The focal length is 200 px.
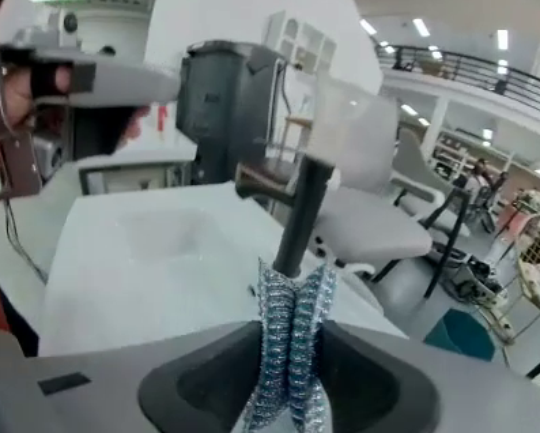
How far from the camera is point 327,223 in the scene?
0.589 metres

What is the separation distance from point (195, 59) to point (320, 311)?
1.512 meters

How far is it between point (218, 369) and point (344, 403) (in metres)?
0.060

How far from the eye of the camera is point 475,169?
2.356 meters

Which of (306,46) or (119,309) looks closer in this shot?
(119,309)

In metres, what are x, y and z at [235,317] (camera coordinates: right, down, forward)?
(-0.062, 0.176, 0.340)

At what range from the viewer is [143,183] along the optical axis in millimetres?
814

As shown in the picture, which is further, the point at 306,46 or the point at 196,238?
the point at 306,46

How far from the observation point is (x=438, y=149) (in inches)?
152.49

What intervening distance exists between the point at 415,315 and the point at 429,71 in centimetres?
542.8

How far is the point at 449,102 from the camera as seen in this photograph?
10.289 feet

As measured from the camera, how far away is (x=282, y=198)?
0.837 feet

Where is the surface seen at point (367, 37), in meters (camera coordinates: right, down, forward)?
(1.439, -2.840, 2.444)

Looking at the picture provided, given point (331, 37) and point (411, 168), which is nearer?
point (411, 168)

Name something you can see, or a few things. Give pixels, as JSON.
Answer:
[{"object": "steel-mesh scrubber", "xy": [291, 347]}]

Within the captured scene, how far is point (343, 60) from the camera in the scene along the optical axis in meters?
2.445

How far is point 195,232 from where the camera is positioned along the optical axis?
450 mm

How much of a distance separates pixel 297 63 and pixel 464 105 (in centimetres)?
372.1
